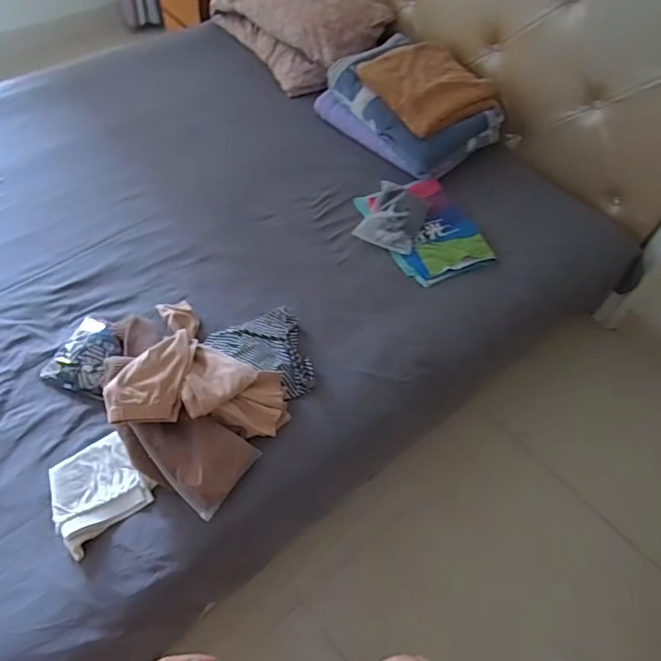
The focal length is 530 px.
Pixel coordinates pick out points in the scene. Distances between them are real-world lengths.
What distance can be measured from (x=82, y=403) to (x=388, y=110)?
1201mm

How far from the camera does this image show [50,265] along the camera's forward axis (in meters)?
1.360

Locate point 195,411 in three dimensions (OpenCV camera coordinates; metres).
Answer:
(-0.268, 0.162, 1.038)

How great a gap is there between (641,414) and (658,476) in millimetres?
169

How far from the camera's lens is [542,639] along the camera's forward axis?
1.494m

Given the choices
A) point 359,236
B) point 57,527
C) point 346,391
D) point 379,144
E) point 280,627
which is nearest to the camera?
point 57,527

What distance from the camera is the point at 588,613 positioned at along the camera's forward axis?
142.9 centimetres

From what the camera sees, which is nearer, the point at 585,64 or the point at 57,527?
the point at 57,527

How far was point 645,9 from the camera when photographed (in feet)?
4.431

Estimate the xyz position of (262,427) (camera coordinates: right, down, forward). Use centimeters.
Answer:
(-14.3, 20.3, 109.8)

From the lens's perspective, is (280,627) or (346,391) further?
(280,627)

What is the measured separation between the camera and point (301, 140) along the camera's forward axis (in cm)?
172.7

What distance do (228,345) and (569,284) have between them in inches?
48.68

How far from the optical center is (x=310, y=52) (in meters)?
1.795

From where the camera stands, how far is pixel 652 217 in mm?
1587

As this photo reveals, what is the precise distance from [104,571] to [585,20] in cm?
176.4

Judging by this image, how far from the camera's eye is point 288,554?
4.502 ft

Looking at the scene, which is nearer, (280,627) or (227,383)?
(227,383)

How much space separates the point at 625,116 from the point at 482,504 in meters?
1.233

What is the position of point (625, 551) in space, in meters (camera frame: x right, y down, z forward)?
(0.802, 0.602, 1.426)

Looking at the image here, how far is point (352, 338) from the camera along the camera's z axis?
1286 mm

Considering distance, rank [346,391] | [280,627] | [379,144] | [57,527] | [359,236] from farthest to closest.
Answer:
[379,144] → [359,236] → [280,627] → [346,391] → [57,527]

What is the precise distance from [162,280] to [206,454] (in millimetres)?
543
